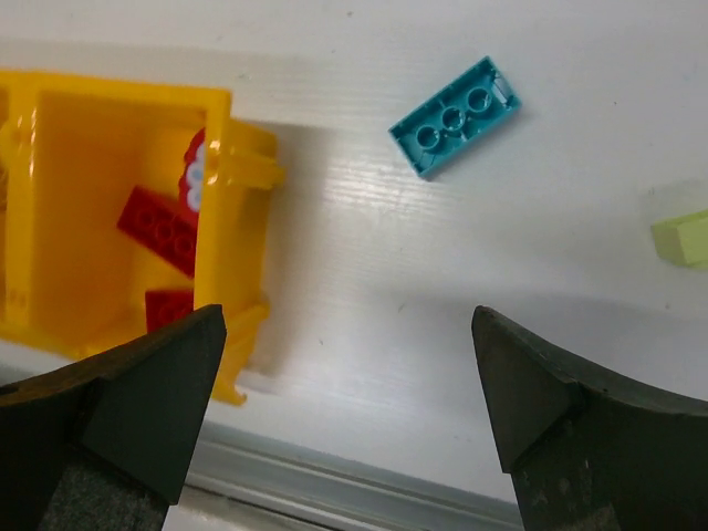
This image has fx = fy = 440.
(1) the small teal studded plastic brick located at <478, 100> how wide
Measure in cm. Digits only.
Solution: 3.3
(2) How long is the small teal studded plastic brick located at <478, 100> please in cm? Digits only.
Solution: 6.3
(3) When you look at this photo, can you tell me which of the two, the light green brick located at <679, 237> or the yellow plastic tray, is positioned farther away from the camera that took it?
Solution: yellow plastic tray
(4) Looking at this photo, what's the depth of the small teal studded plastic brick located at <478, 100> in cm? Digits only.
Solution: 22.9
